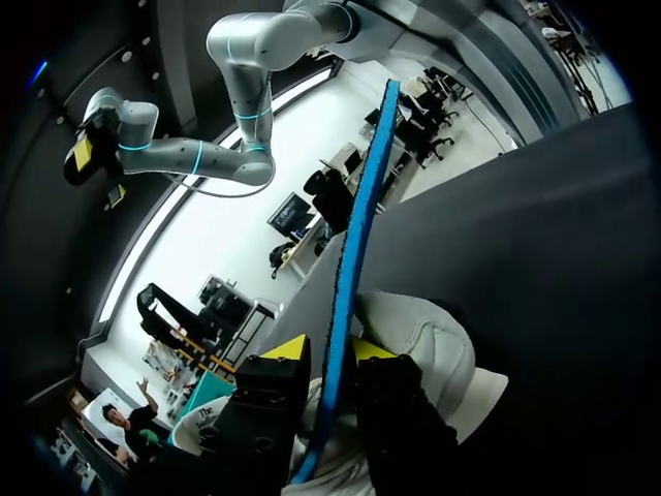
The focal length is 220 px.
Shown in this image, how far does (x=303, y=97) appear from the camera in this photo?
11.435 ft

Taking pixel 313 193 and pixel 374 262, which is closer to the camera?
pixel 374 262

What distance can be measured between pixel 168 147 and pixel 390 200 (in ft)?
10.276

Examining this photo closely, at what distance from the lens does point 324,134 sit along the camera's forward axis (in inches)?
137.60

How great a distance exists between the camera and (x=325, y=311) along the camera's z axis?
1.554 feet

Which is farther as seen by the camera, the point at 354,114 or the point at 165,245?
the point at 354,114

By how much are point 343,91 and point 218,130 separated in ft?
9.372

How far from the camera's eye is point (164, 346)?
7.677 feet

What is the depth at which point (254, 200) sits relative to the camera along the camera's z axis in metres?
3.028

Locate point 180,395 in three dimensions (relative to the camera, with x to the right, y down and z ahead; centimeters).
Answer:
(-213.2, 203.7, 208.1)

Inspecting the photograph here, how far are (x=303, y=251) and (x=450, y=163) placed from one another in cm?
217.9

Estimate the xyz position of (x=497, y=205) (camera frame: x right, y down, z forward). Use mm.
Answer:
(210, -60, 207)

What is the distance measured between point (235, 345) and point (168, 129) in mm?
3255

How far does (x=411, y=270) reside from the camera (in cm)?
30.1

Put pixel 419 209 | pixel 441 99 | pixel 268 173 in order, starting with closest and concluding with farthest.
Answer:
1. pixel 419 209
2. pixel 268 173
3. pixel 441 99

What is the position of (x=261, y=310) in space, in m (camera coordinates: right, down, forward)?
(-0.865, 0.739, 2.661)

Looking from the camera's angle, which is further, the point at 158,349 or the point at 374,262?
the point at 158,349

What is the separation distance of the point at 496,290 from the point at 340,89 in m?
5.095

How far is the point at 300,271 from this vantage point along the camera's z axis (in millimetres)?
2597

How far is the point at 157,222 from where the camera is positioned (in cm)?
222.8

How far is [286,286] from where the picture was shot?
3039mm

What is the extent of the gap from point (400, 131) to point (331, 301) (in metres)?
3.886

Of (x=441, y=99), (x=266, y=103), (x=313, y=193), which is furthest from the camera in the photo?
(x=441, y=99)
